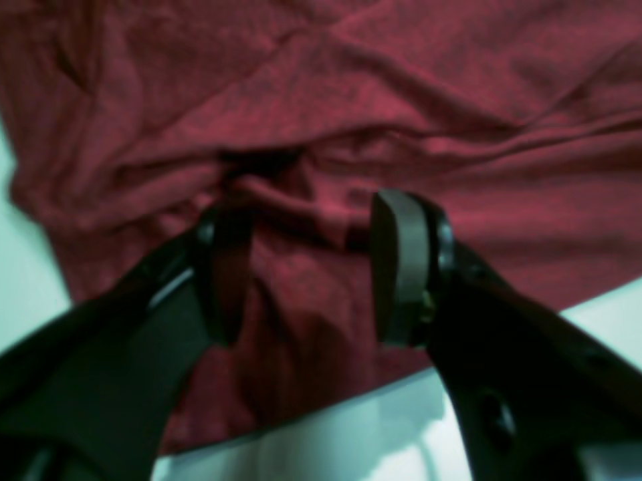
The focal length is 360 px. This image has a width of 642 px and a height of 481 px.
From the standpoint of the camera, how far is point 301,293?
0.459 ft

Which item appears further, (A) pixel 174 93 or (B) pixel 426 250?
(A) pixel 174 93

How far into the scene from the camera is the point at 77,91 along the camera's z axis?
0.531 feet

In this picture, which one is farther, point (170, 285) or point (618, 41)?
point (618, 41)

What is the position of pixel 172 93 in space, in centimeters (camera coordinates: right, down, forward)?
(-6.3, -6.2, 15.5)

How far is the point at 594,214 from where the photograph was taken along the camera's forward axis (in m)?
0.134

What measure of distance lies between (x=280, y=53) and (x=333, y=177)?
0.053 m

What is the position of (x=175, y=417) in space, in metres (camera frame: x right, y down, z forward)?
(-0.056, 0.069, 0.139)

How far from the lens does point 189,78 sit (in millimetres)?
155

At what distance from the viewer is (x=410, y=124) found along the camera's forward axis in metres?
0.139

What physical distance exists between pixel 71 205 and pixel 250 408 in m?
0.110

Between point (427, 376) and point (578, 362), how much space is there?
85 mm

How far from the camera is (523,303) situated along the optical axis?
65 millimetres

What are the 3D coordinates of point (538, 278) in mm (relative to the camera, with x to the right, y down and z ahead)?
(80, 14, 134)

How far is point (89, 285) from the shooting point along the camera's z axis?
15.1cm

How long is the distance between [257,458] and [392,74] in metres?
0.154

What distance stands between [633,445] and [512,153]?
0.388ft

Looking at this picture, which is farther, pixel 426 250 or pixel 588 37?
pixel 588 37

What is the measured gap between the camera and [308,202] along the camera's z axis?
0.142 m

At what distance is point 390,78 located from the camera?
13.9 centimetres

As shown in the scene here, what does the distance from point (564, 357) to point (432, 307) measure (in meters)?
0.032
